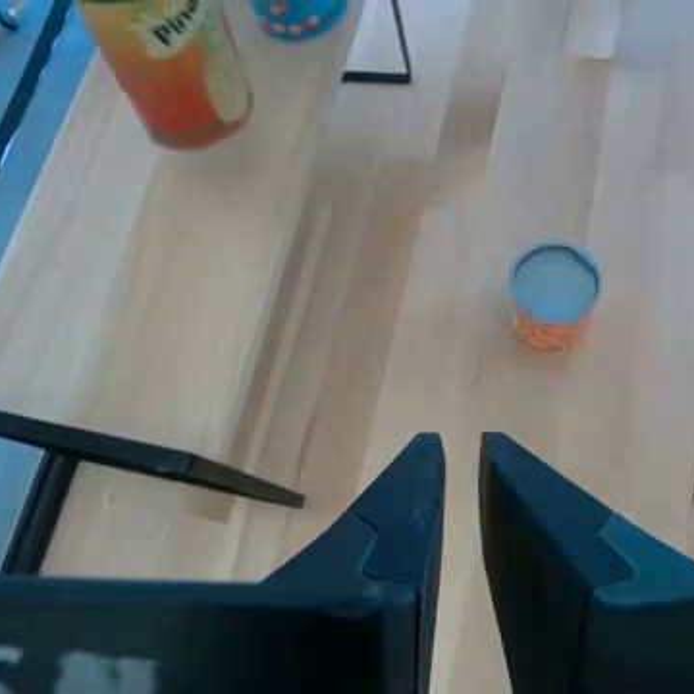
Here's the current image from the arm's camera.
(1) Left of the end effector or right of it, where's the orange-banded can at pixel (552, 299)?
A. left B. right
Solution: B. right
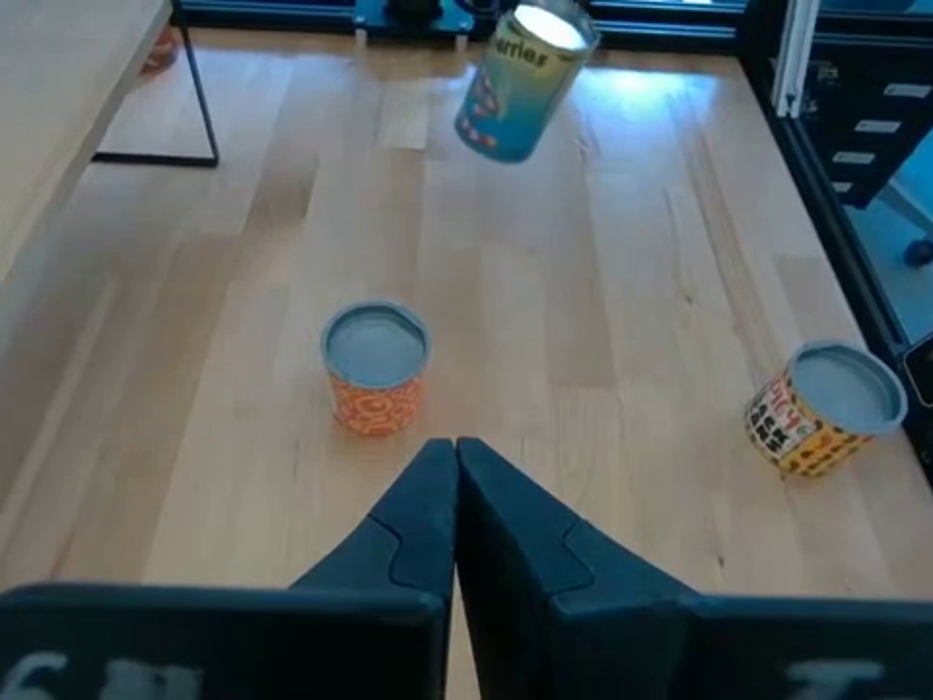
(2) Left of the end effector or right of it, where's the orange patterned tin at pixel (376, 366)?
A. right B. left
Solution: B. left
